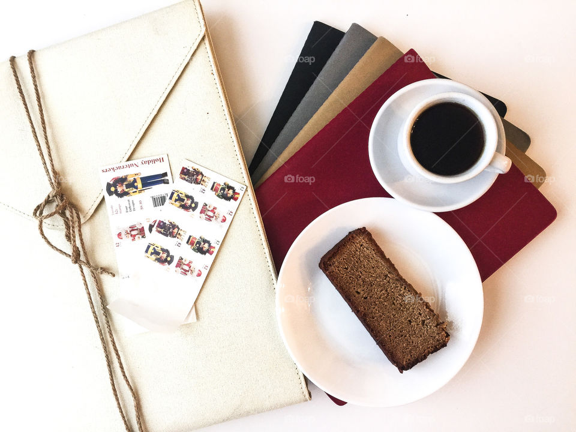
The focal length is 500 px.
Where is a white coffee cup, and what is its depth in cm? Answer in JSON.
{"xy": [489, 134], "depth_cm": 39.9}
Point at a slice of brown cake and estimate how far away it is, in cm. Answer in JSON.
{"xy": [384, 300], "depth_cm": 43.7}
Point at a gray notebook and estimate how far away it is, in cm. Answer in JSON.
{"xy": [320, 91], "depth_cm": 45.4}
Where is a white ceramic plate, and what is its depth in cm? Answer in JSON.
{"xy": [344, 333], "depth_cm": 44.8}
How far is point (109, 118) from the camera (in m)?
0.423
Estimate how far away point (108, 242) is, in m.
0.435
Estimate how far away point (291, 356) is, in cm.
42.3
